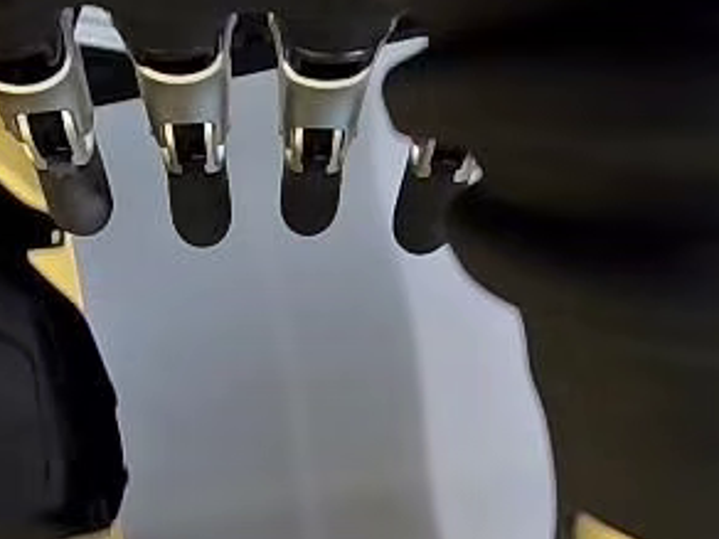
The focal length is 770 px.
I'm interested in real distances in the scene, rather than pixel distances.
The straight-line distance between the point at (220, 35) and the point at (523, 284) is 9.5 cm.
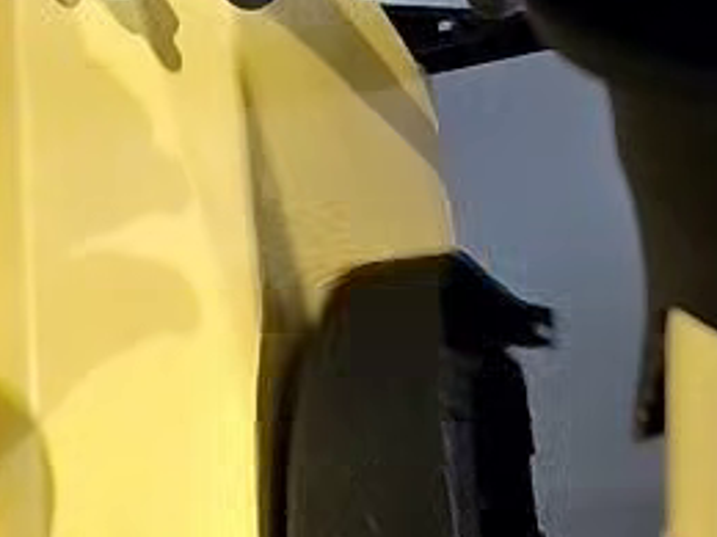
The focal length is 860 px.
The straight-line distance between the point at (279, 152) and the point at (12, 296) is 12.4 cm.
